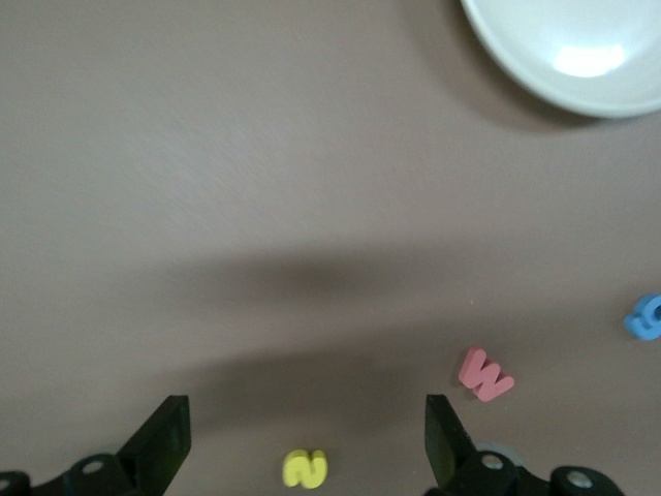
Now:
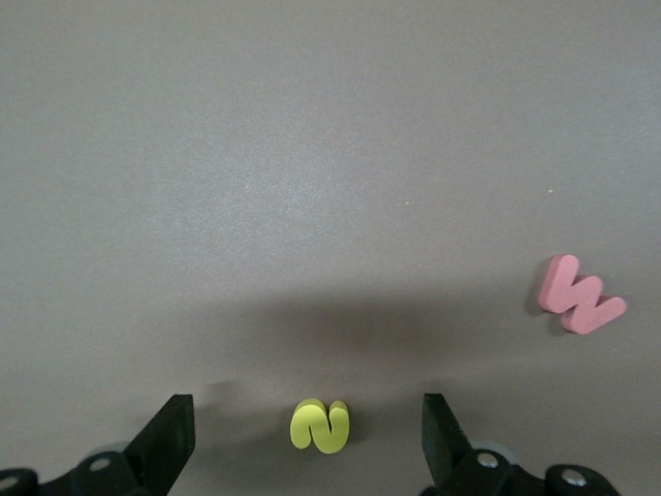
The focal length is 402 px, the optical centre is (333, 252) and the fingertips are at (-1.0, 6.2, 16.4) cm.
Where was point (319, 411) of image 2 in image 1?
[305, 460]
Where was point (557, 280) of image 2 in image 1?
[471, 366]
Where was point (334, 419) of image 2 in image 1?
[316, 464]
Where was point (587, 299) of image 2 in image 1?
[489, 378]
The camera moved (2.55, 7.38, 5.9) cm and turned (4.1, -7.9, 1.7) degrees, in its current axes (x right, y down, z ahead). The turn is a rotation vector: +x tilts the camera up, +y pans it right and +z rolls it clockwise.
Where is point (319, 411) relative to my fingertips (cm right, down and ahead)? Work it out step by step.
Same point in image 1: (305, 460)
Lens distortion: small
Without the rotation = (305, 460) rotated by (-4.1, 7.9, -1.7) degrees = (367, 498)
Shift in y = 498 - 411 = 87 px
Pixels from centre = 498 - 252 = 246 px
Depth = (focal length · move down - pixels from centre · move ahead) / shift = (402 · 7.38 - 246 · 5.9) / 87 = (2966.76 - 1451.4) / 87 = 1515.36 / 87 = 17.4 cm
Right of the camera = (x - centre x) · depth / focal length = (319 - 333) · 17.4 / 402 = -0.6 cm
Down from the camera = (y - centre y) · depth / focal length = (411 - 252) · 17.4 / 402 = 6.9 cm
Offset = (right, down, depth) - fingertips = (-0.6, 6.9, 17.4) - (-1.0, 6.2, 16.4) = (0.4, 0.7, 1.0) cm
Between the fingers? maybe
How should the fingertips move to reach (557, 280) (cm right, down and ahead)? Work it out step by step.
Same point in image 1: (471, 366)
Lens distortion: small
Without the rotation = (471, 366) rotated by (-4.1, 7.9, -1.7) degrees = (545, 401)
Shift in y = 401 - 280 = 121 px
Pixels from centre = 401 - 252 = 149 px
Depth = (focal length · move down - pixels from centre · move ahead) / shift = (402 · 7.38 - 149 · 5.9) / 121 = (2966.76 - 879.1) / 121 = 2087.66 / 121 = 17.3 cm
Right of the camera = (x - centre x) · depth / focal length = (557 - 333) · 17.3 / 402 = 9.6 cm
Down from the camera = (y - centre y) · depth / focal length = (280 - 252) · 17.3 / 402 = 1.2 cm
Offset = (right, down, depth) - fingertips = (9.6, 1.2, 17.3) - (-1.0, 6.2, 16.4) = (10.6, -5.0, 0.9) cm
Between the fingers? no
